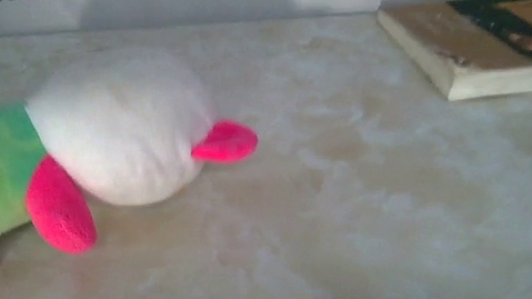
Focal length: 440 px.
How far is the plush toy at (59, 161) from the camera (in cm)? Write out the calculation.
Real span ≈ 8.8 cm
Endpoints: (35, 94), (91, 247)
Span in pixels = √((91 - 35)² + (247 - 94)²) = 163 px
Distance = focal length × real span / span in pixels = 440 × 8.8 / 163 = 23.8 cm
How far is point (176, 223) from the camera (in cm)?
26.4
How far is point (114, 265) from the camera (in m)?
0.246
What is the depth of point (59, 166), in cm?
23.0
